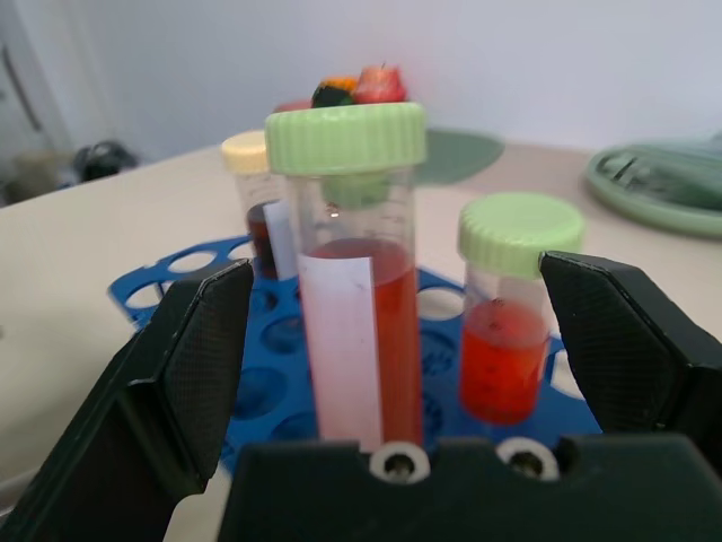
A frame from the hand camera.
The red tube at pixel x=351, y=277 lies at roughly 98 millimeters from the camera.
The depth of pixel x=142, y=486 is 61 millimeters.
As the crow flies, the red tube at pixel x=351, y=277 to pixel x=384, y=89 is 586 millimeters.
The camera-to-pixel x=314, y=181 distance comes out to 94 millimeters.
